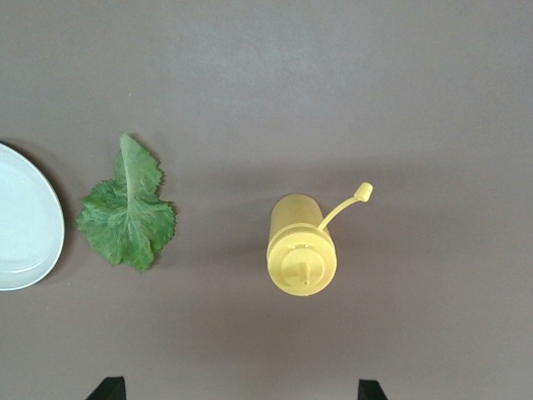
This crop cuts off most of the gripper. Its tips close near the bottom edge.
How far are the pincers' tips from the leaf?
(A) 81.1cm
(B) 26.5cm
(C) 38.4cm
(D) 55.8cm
C
